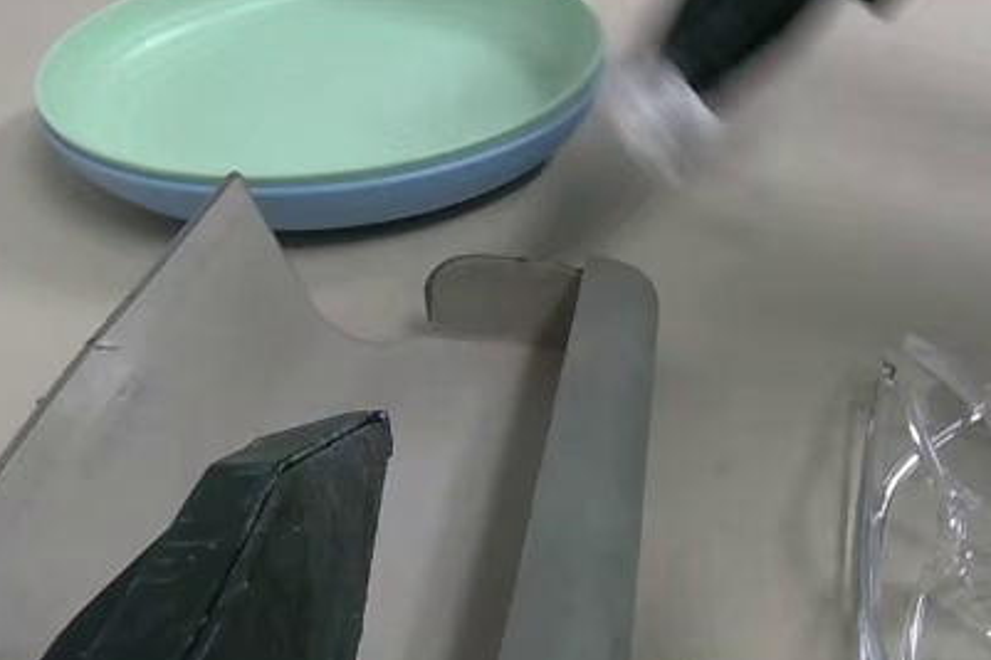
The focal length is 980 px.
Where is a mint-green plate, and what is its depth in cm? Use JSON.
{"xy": [441, 80], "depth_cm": 35.1}
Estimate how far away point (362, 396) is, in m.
0.218
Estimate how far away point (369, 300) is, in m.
0.248
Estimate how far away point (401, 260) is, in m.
0.264
